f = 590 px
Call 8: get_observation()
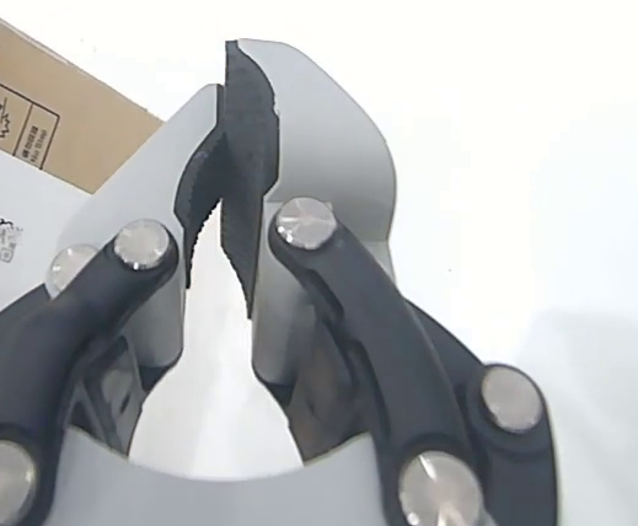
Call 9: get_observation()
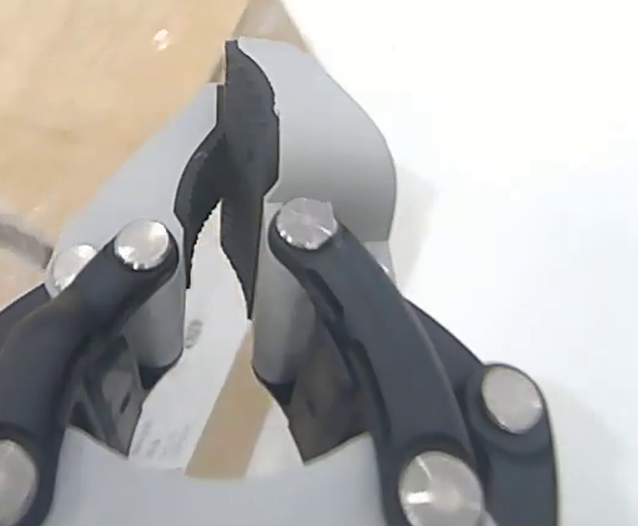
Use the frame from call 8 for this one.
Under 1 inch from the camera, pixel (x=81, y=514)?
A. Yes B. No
B. No
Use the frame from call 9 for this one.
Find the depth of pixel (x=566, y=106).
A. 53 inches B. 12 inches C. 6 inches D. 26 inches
B. 12 inches
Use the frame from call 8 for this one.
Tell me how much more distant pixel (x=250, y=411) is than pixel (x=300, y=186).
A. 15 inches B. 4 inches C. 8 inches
C. 8 inches
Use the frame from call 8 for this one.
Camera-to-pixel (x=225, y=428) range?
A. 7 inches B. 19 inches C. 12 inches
C. 12 inches
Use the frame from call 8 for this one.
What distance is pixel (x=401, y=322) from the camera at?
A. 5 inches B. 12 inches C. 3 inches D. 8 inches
C. 3 inches
